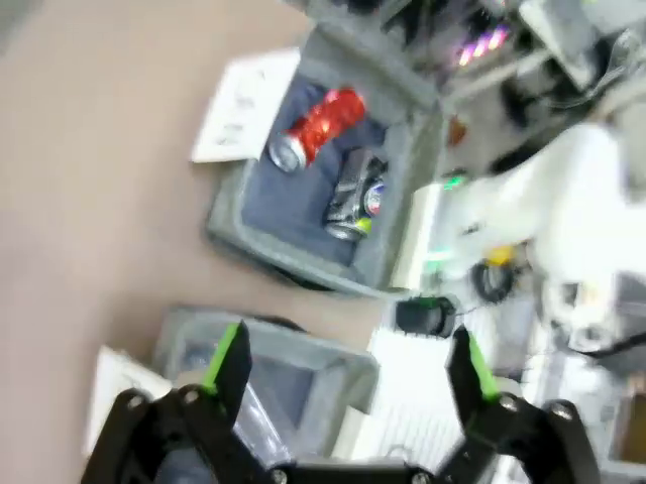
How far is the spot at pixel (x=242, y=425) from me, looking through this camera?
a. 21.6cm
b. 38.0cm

b

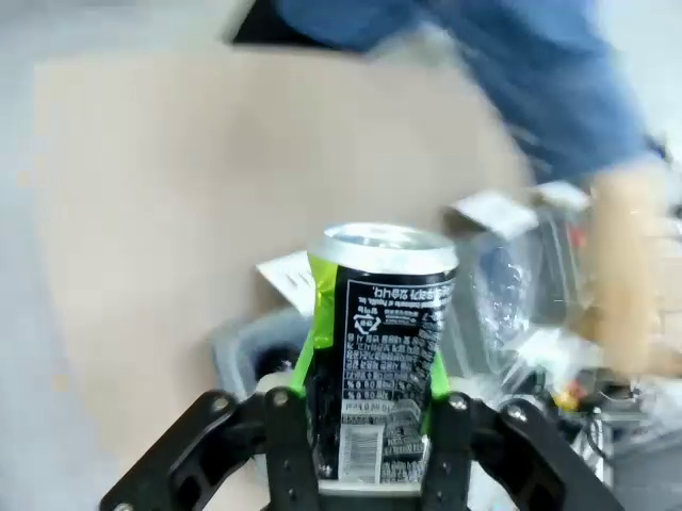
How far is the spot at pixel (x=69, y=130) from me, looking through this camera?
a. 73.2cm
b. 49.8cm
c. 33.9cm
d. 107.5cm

c

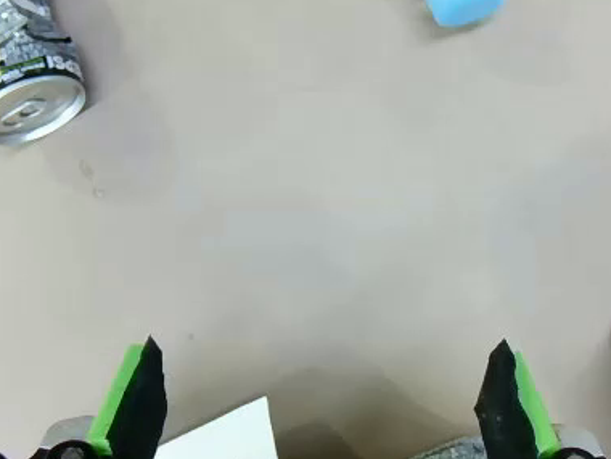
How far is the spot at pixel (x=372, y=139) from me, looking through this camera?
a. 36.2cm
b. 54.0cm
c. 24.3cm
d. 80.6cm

c

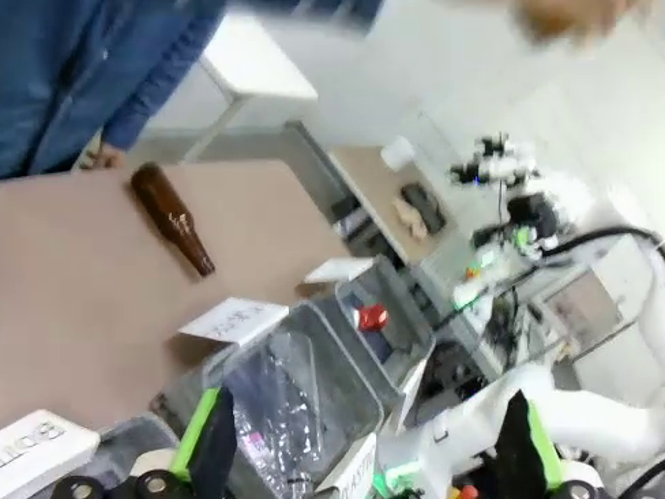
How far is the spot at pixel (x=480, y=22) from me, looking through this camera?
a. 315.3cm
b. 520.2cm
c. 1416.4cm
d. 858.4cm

a

